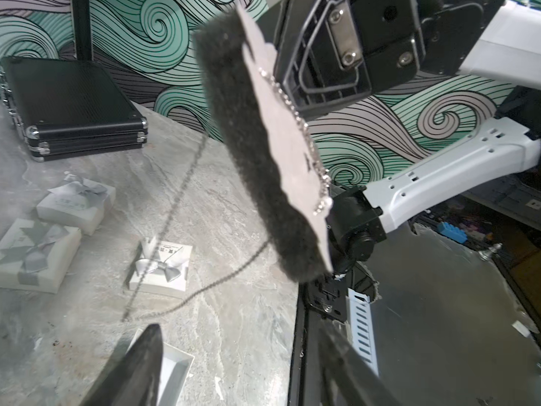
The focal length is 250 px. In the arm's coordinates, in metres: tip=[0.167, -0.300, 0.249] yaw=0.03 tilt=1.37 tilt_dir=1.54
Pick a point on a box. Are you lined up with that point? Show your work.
Box: at (28, 262)
Spot straight below the gripper: (239, 329)
Offset right in the image ≈ -0.191 m
Offset up in the image ≈ 0.128 m
Image right, in the arm's axes = (cos(yaw), sin(yaw)) = (cos(0.03), sin(0.03)) = (1.000, 0.030)
Image up, in the arm's axes = (-sin(yaw), cos(yaw)) = (-0.030, 1.000)
Move = offset right * image right + offset up * image up = -0.191 * (1.000, 0.030) + 0.128 * (-0.030, 1.000) = (-0.195, 0.122) m
New position = tip + move = (0.167, -0.300) + (-0.195, 0.122) = (-0.028, -0.178) m
Length of the move = sqrt((-0.195)^2 + 0.122^2) = 0.230 m
Lined up (within 0.02 m)? 0.230 >= 0.02, so no
